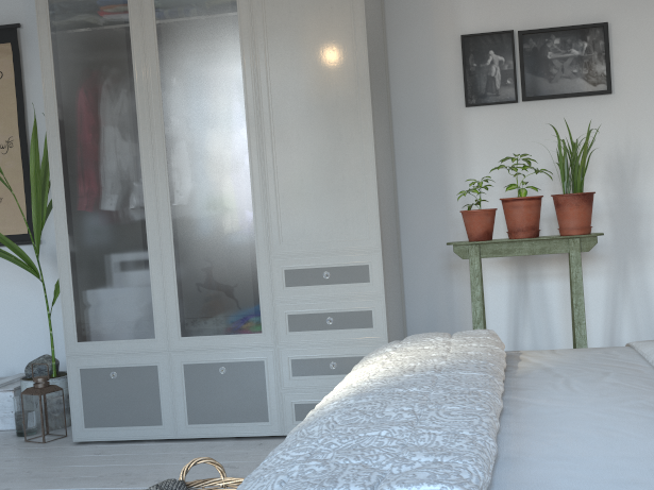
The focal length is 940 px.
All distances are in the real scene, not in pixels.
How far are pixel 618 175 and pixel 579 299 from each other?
792 mm

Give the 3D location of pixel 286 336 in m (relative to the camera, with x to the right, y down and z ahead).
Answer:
(-0.17, 0.39, 3.99)

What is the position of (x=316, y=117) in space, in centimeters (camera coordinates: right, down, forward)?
(-4, -53, 391)

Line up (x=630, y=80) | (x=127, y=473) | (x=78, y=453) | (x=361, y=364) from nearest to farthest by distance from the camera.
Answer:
(x=361, y=364) < (x=127, y=473) < (x=78, y=453) < (x=630, y=80)

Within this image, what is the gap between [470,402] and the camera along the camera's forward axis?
1627 millimetres

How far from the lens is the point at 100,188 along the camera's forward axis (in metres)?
6.91

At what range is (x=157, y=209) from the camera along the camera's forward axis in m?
4.07

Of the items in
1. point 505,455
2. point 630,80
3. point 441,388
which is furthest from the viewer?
point 630,80

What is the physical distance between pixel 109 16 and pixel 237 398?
404cm

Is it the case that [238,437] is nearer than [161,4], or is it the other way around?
[238,437]

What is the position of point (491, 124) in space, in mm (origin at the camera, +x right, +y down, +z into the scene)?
(790, -576, 4493)

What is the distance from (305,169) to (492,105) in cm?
110

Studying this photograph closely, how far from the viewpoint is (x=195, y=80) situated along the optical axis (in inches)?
270

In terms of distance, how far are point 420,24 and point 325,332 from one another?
161 centimetres

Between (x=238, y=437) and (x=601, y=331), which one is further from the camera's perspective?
(x=601, y=331)

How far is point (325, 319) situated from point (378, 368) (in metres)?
1.84

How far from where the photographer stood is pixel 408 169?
4585 mm

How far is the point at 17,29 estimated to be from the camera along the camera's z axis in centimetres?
496

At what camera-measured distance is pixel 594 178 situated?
4409mm

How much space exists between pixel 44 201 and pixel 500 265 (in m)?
2.22

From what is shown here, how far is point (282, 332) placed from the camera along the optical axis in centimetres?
399

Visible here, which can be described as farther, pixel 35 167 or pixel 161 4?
pixel 161 4

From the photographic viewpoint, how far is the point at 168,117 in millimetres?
6754
